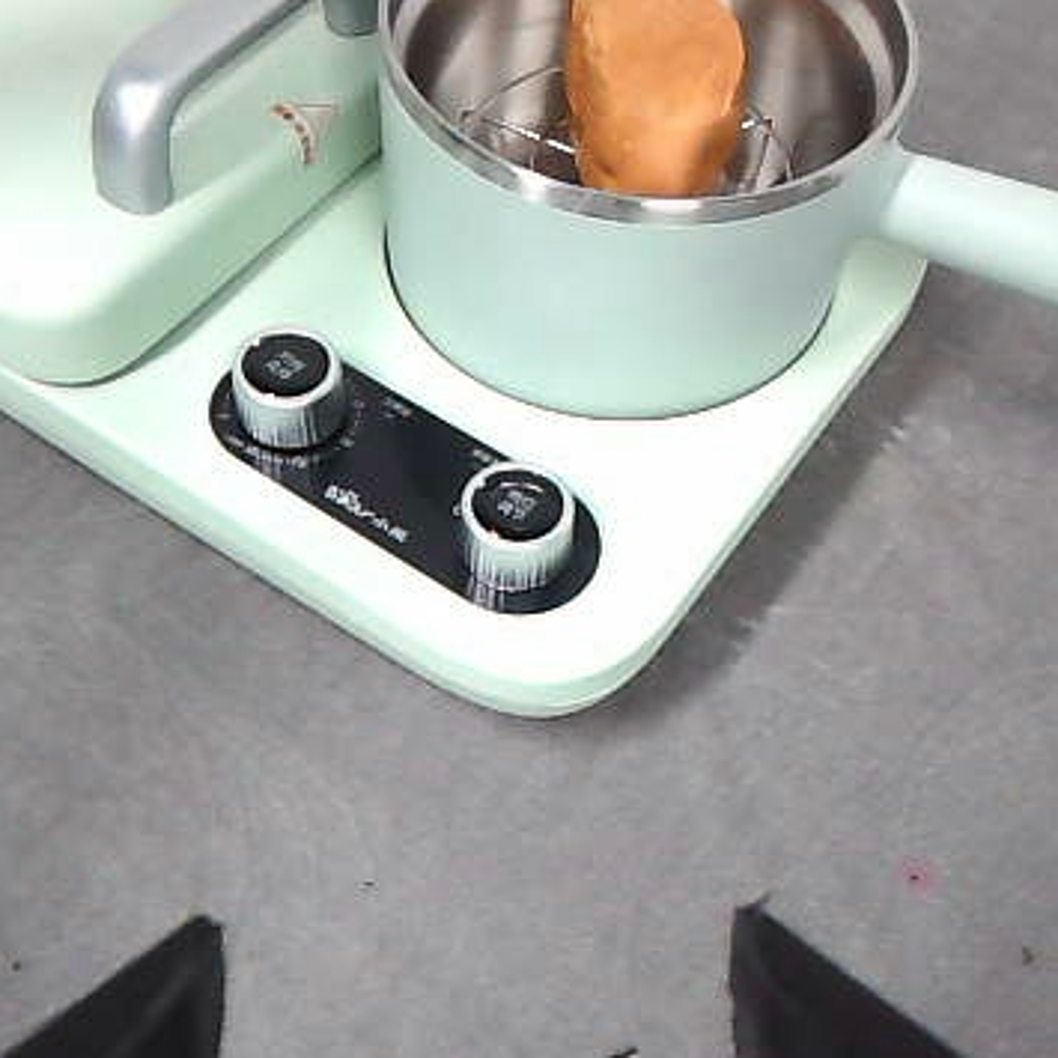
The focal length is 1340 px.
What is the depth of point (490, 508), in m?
0.38
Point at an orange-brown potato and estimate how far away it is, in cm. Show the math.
Location: (651, 52)
Edges: (564, 67), (743, 67)
Apparent span = 743 - 564 = 179 px
Real span ≈ 5.3 cm
Depth = focal length × real span / apparent span = 1340 × 5.3 / 179 = 39.7 cm
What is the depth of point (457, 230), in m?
0.38
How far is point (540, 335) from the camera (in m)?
0.40
